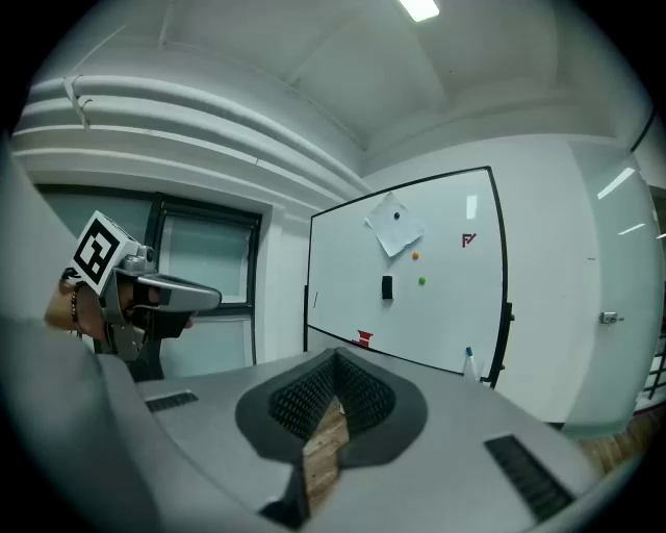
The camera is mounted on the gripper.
[request] Please report how much more distance separates the camera from pixel x=280, y=264 than from pixel x=405, y=213. In m, please. Round it.
[reply] 0.57 metres
[request] Say which is more distant from the camera: pixel x=467, y=335 or pixel x=223, y=354.
[reply] Pixel x=223, y=354
[request] Need depth of pixel x=373, y=134 from the camera. In m, please. Round it.
[reply] 1.94 metres
[request] Which lies at a shorter distance from the camera: pixel x=266, y=179 or pixel x=416, y=311?
[reply] Pixel x=416, y=311
[request] Estimate, in the real 3D scene, the distance from pixel x=416, y=311 to pixel x=223, y=354. In m, please. Round it.
[reply] 1.60 metres
